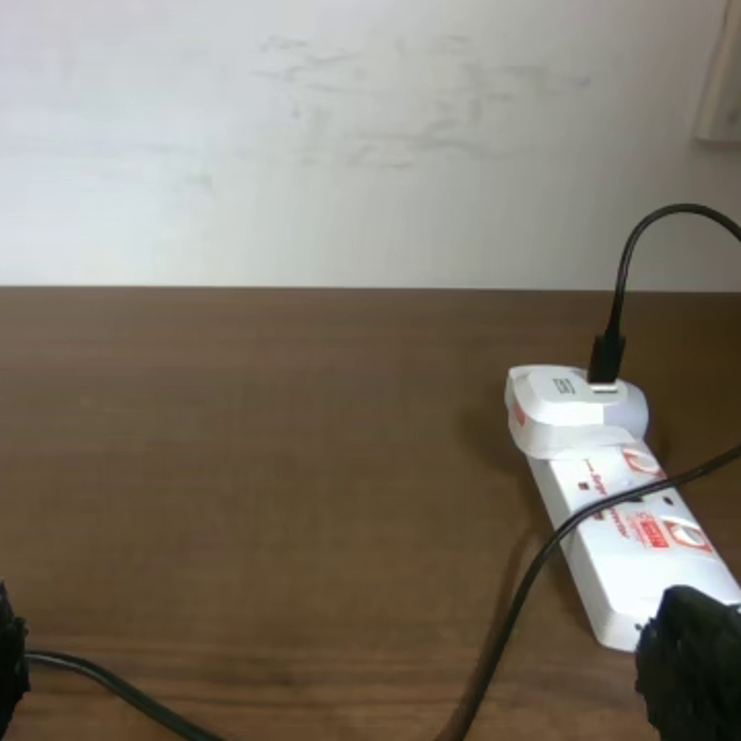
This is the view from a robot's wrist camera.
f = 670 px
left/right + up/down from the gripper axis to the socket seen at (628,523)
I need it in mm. Right: 137 mm; down: 128 mm.
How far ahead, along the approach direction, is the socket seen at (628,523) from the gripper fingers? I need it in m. 0.188 m.
